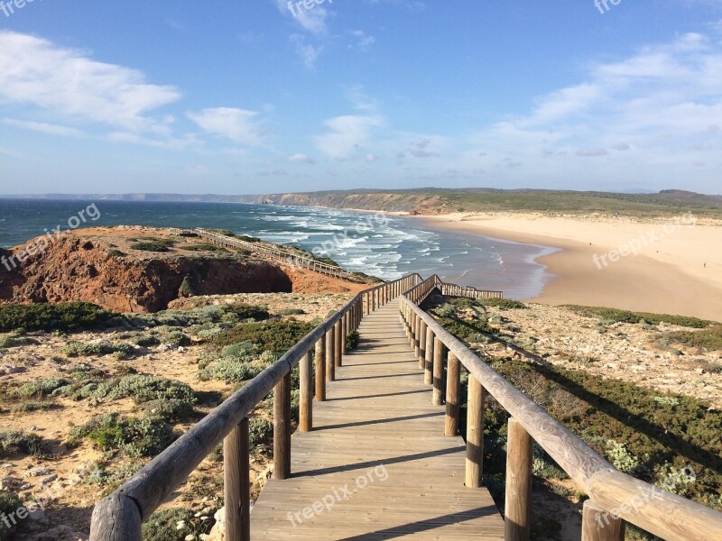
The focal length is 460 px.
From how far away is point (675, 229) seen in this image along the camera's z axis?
67188mm

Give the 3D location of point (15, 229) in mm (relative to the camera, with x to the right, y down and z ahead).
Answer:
(-54616, -6497, 72625)

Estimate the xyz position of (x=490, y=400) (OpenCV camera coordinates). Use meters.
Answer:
(2.10, 2.11, 7.43)

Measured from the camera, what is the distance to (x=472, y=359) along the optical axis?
3.52 metres

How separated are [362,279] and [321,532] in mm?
26246

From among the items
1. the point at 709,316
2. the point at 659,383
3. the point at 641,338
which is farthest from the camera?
the point at 709,316

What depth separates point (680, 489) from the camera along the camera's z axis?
5414mm

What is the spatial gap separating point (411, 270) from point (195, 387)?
3259cm

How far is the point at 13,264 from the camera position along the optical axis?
90.8 ft

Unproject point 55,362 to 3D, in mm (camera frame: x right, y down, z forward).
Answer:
(-6005, 1801, 9023)

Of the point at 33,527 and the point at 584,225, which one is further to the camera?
the point at 584,225

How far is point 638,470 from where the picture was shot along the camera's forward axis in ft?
19.0

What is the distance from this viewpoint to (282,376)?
133 inches

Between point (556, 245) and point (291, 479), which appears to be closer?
point (291, 479)

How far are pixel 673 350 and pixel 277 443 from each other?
42.7 feet

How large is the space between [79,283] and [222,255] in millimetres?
7885

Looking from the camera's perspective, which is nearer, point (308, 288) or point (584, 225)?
point (308, 288)

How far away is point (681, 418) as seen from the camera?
287 inches

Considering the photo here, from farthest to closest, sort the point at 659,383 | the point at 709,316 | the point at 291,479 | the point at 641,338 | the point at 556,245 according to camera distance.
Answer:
the point at 556,245
the point at 709,316
the point at 641,338
the point at 659,383
the point at 291,479

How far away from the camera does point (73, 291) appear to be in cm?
2512

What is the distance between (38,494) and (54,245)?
29.1 meters

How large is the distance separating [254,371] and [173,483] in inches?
267

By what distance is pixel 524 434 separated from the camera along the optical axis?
2412 millimetres
